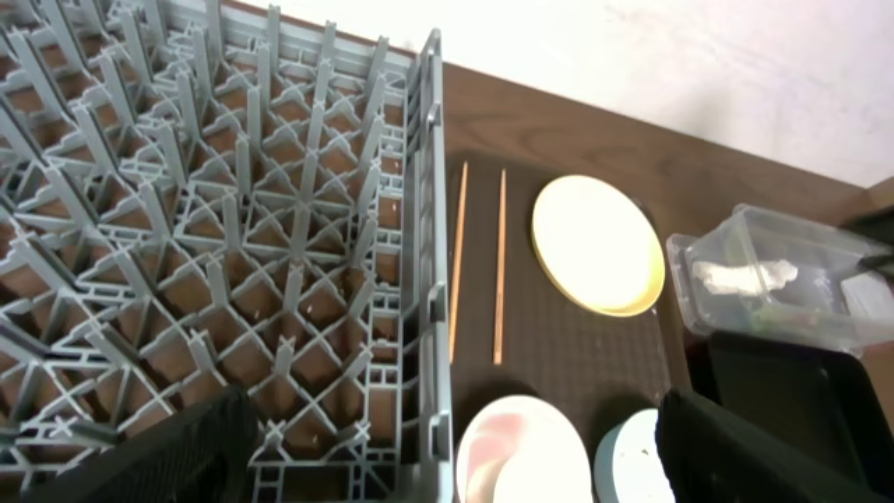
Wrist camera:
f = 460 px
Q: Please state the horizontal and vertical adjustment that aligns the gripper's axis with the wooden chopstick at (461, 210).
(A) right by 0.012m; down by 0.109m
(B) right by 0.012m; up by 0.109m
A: (A)
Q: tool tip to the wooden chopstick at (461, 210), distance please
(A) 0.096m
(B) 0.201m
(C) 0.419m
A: (C)
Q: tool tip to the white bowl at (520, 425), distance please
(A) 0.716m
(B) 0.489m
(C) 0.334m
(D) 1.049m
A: (C)
